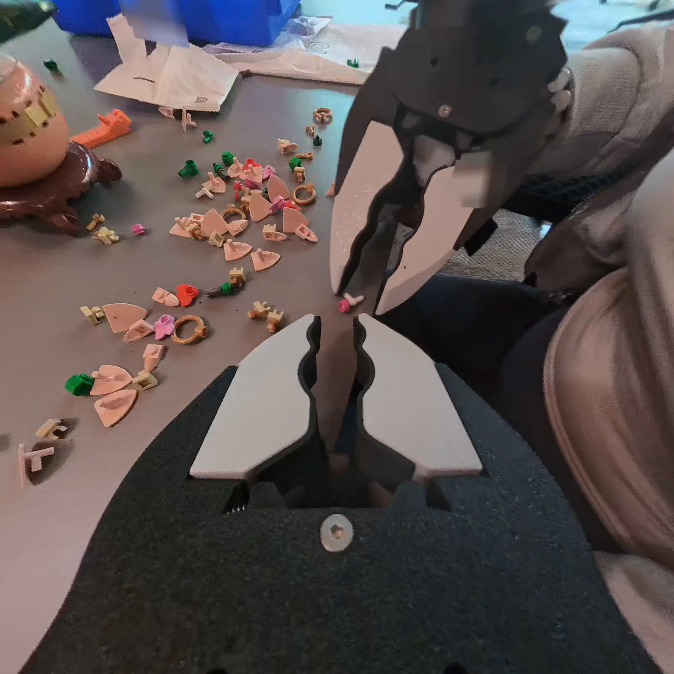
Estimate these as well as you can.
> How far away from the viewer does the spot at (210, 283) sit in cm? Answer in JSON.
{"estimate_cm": 18.2}
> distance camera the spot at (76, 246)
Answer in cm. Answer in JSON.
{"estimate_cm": 19.3}
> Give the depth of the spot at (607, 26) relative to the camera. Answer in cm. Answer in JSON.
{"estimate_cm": 216.0}
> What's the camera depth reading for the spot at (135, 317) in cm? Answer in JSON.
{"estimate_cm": 16.4}
